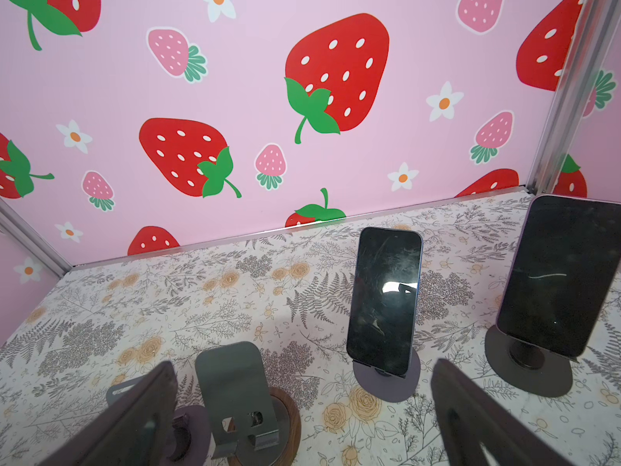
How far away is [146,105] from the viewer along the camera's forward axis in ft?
1.585

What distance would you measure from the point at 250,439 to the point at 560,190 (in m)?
0.683

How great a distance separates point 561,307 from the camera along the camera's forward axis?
264 millimetres

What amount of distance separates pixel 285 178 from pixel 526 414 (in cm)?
49.9

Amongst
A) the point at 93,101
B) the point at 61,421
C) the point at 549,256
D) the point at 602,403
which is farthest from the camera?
the point at 93,101

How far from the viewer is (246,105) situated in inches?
19.09

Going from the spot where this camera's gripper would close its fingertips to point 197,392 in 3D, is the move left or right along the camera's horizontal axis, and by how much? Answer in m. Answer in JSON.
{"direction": "left", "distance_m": 0.161}

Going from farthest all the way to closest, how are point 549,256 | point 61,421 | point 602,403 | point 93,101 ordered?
point 93,101 → point 61,421 → point 602,403 → point 549,256

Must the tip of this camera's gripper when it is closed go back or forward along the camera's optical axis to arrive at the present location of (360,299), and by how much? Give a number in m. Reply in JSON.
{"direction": "forward", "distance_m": 0.216}

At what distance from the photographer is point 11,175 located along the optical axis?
1.853 ft

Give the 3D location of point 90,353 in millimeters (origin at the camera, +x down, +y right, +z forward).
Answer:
(205, -402, 471)

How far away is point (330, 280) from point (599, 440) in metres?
0.340

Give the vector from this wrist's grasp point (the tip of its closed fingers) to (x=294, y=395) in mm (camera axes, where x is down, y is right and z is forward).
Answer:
(153, -18, 255)

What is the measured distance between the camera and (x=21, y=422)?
401 mm

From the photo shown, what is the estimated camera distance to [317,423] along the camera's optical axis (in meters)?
0.322

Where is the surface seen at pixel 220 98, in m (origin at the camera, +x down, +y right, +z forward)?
(-0.235, -0.168, 0.476)

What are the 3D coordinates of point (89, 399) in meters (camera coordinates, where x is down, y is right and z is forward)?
(0.245, -0.348, 0.407)

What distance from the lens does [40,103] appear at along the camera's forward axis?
47.9cm

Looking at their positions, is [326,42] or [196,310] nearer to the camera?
[326,42]

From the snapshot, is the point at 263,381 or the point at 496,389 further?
the point at 496,389

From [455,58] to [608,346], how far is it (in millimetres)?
433

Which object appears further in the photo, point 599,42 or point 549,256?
point 599,42

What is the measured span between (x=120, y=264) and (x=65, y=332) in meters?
0.176

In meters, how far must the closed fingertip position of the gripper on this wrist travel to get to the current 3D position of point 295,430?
0.278

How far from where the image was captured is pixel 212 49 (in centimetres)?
43.2

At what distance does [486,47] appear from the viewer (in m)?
0.434

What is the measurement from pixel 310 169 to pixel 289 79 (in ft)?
0.549
